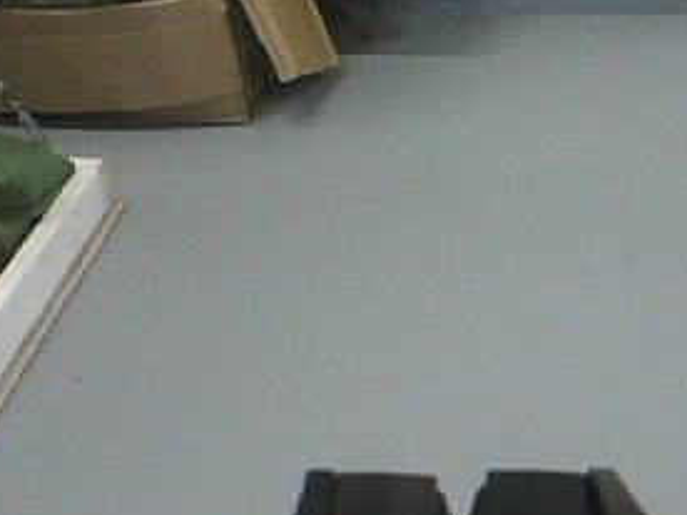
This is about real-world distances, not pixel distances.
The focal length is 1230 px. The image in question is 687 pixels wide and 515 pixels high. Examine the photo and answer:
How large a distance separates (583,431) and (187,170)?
2.993ft

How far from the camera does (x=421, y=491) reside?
0.14 m

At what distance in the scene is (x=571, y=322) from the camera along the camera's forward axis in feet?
5.45

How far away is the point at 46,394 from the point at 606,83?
1210mm

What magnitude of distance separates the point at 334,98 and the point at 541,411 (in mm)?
972

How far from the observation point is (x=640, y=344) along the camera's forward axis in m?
1.61

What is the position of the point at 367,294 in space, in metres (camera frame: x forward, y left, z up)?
(1.756, -0.033, -0.053)

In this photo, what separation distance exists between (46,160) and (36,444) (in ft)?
1.60

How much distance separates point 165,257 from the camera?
1.88 metres

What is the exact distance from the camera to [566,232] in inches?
73.17

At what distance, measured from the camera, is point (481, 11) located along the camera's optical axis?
2618mm

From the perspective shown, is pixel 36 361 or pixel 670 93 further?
pixel 670 93

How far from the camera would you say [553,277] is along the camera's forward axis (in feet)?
5.77

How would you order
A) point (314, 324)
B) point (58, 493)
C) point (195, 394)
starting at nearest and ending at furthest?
point (58, 493) < point (195, 394) < point (314, 324)

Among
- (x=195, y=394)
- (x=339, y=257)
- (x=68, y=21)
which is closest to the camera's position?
(x=195, y=394)

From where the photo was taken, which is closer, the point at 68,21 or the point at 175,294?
the point at 175,294

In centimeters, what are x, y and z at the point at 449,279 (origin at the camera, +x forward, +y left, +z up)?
(177.1, -15.2, -3.2)

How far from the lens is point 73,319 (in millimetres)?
1754

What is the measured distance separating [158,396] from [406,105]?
0.88m

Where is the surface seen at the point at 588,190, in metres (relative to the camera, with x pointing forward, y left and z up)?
(1.962, -0.393, 0.108)

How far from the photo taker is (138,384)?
5.311 feet

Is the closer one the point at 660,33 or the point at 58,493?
the point at 58,493

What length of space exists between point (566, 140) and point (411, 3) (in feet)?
2.25
